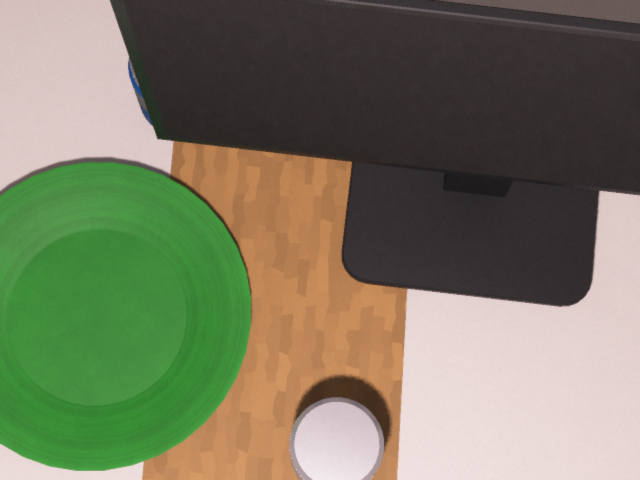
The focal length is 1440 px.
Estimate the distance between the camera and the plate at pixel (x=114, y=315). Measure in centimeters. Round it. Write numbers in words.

One hundred twenty-five centimetres.

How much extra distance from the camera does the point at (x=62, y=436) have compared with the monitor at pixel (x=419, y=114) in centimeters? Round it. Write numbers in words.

Seventeen centimetres.

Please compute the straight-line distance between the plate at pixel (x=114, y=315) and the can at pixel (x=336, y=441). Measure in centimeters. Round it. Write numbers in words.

Twenty-five centimetres.

